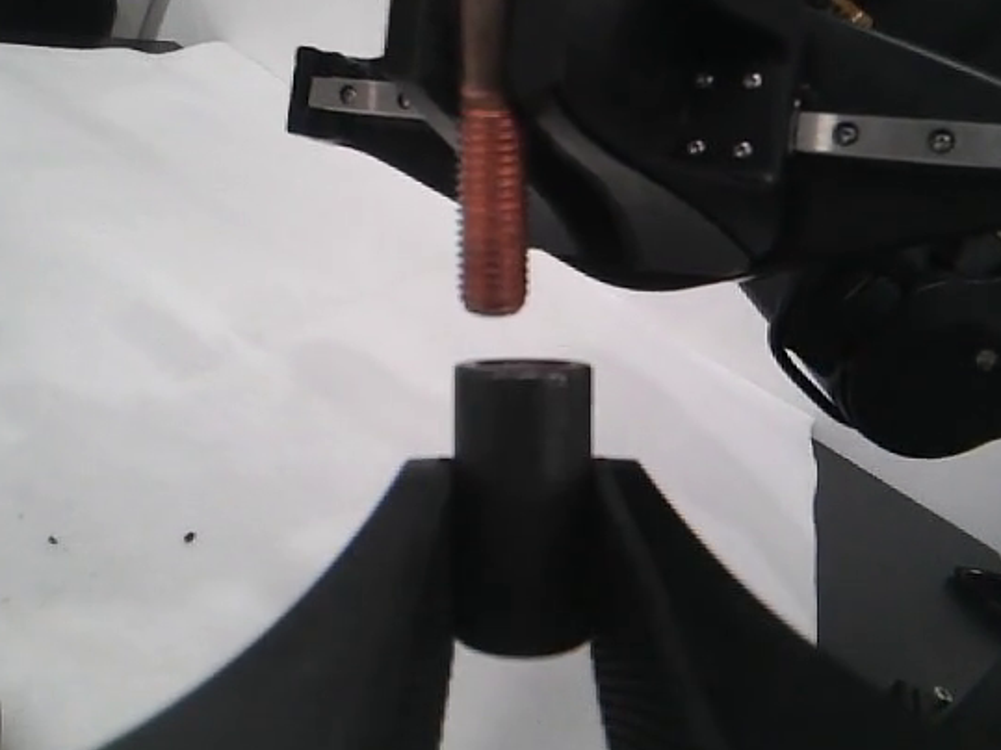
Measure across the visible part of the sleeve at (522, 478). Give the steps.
True span ≈ 3.4 cm
Opposite edges: (522, 361), (522, 656)
Span in pixels = 656 - 361 = 295 px
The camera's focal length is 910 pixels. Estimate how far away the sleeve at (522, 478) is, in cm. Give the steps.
Depth = focal length · true span / span in pixels = 910 · 3.4 / 295 = 10.5 cm
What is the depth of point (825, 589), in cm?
48.2
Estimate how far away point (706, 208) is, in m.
0.147
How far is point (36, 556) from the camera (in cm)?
27.2
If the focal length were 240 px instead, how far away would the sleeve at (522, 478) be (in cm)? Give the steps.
Depth = focal length · true span / span in pixels = 240 · 3.4 / 295 = 2.8 cm
